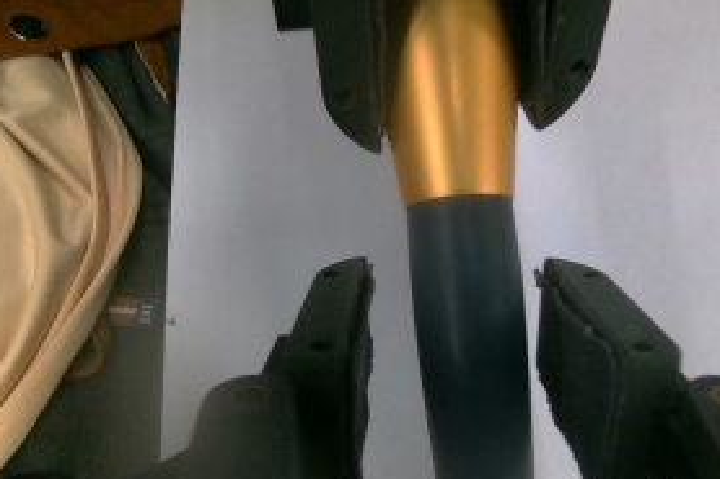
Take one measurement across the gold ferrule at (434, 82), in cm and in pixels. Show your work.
Actual size ~ 2.0 cm
Opposite edges: (389, 82), (514, 82)
Apparent size = 514 - 389 = 125 px
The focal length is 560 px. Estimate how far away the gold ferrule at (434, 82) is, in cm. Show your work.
Distance = focal length * actual size / apparent size = 560 * 2.0 / 125 = 9.0 cm
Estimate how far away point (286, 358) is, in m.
0.072
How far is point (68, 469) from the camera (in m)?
0.236
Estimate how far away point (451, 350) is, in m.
0.089
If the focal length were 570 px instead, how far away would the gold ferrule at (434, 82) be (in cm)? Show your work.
Distance = focal length * actual size / apparent size = 570 * 2.0 / 125 = 9.1 cm
